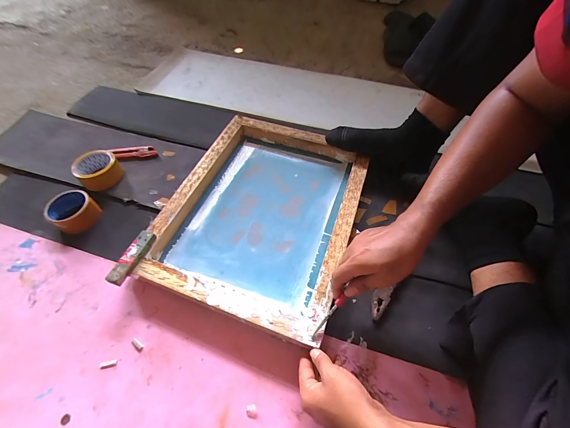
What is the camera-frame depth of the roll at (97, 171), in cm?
65.2
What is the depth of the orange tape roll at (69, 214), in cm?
58.7
